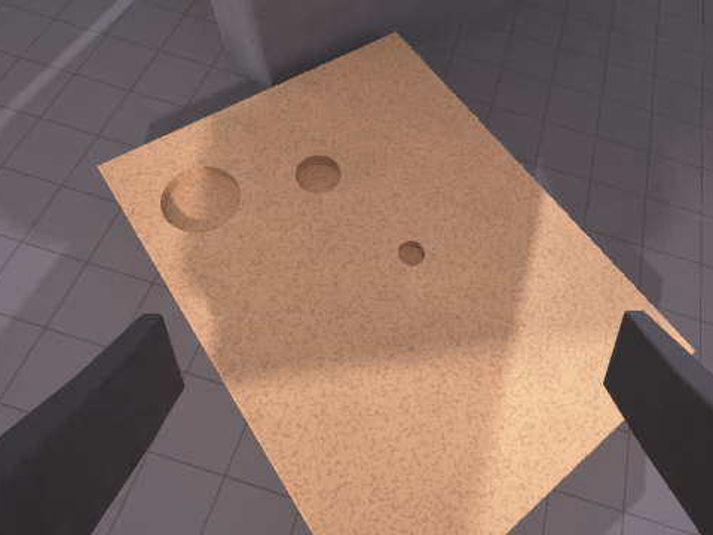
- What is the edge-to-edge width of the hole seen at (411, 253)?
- 0.8cm
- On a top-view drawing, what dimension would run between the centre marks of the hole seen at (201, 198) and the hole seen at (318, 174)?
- 3.7cm
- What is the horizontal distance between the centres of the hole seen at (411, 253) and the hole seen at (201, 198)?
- 6.7cm
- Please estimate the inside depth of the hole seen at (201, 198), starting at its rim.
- 0.4cm
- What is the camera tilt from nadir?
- 22°
